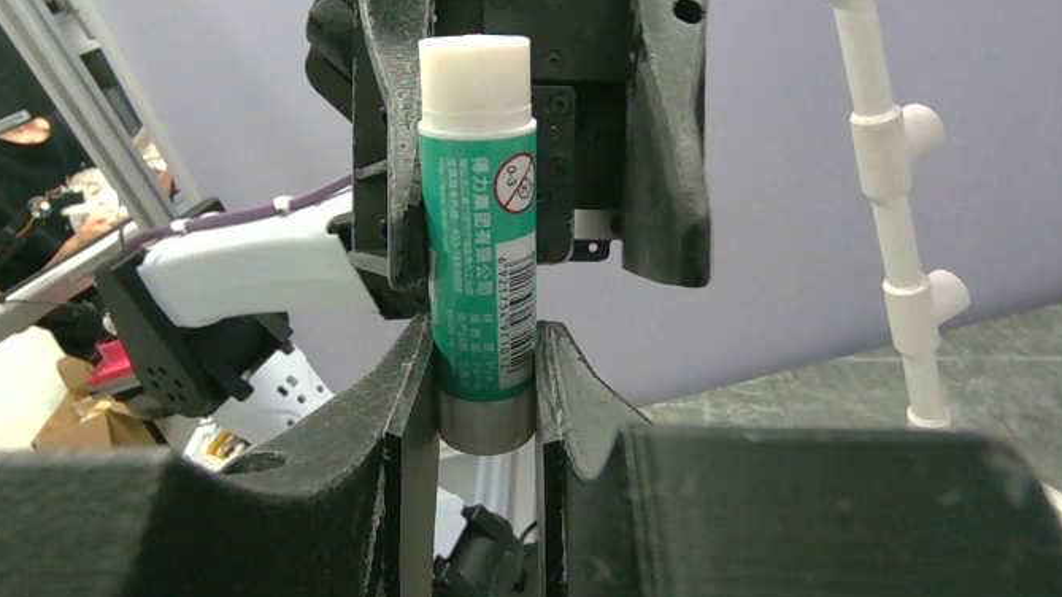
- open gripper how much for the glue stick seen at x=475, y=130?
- 1.8 centimetres
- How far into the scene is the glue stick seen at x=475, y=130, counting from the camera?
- 10.7 centimetres
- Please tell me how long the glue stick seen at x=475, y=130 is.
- 7.3 centimetres
